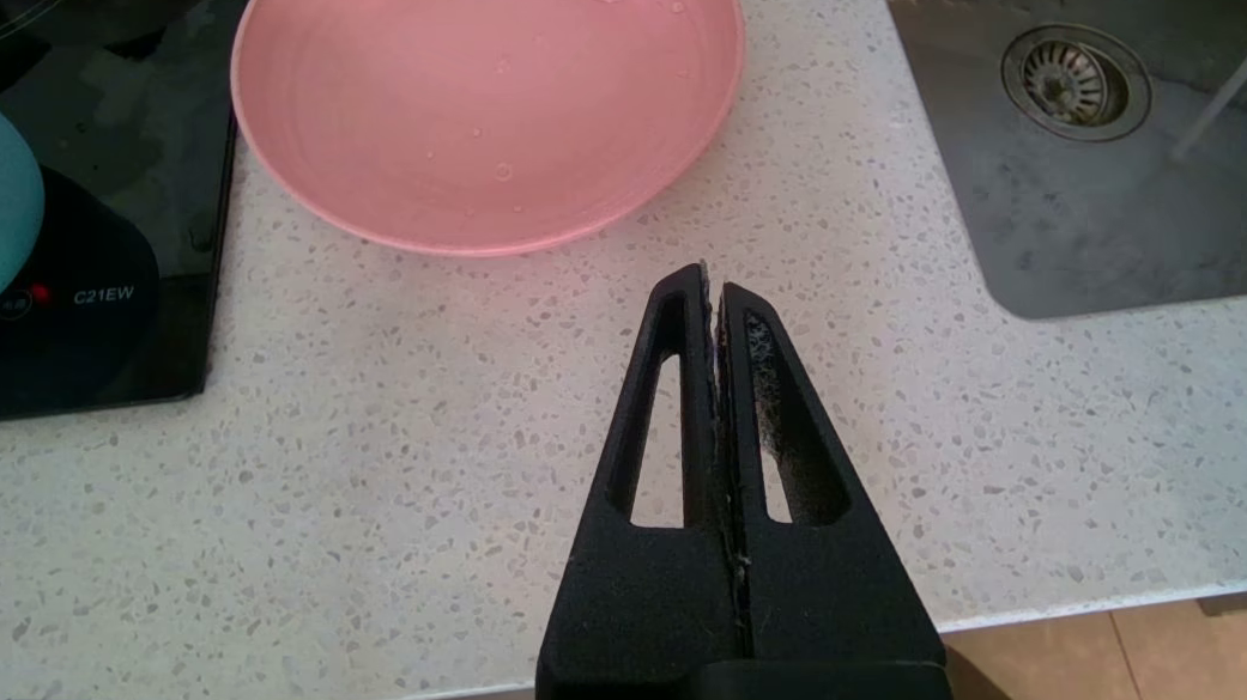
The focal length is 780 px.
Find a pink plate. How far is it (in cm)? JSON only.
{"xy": [491, 38], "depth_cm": 35.3}
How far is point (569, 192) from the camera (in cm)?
30.7
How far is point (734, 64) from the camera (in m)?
0.306
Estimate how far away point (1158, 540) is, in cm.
25.3
